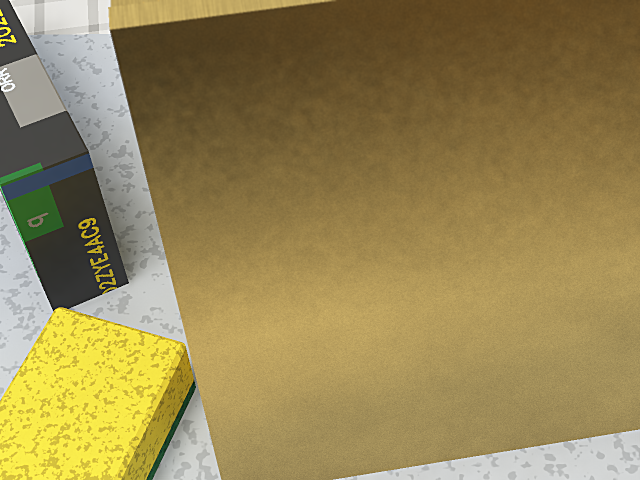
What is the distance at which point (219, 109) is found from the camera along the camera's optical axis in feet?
0.820

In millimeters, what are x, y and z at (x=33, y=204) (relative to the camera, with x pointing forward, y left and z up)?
(420, 115, 14)

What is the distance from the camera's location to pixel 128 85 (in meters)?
0.239

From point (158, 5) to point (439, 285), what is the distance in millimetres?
136

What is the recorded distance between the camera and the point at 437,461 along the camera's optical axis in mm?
425

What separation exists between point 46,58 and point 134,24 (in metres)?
0.377

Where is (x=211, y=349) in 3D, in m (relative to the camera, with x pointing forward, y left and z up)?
(0.332, 0.035, -0.035)

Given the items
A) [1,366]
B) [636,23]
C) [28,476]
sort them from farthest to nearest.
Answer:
[1,366] → [28,476] → [636,23]

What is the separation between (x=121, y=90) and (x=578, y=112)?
34.5 centimetres

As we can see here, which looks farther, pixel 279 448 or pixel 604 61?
pixel 279 448

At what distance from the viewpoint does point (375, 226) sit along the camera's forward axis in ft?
0.970

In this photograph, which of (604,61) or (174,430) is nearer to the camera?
(604,61)

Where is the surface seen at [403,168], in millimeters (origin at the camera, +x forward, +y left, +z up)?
(278, -22, 19)

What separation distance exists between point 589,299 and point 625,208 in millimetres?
47

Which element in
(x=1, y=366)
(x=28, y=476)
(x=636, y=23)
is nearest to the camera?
(x=636, y=23)

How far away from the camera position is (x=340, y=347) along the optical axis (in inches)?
13.54

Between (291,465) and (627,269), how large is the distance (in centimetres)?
15.3

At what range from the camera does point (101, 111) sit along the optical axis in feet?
1.823

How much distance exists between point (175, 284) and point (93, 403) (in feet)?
0.415

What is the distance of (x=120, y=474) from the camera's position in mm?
390

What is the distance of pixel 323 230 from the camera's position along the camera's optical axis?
293 millimetres

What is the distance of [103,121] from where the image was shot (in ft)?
1.808

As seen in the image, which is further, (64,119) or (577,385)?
(64,119)
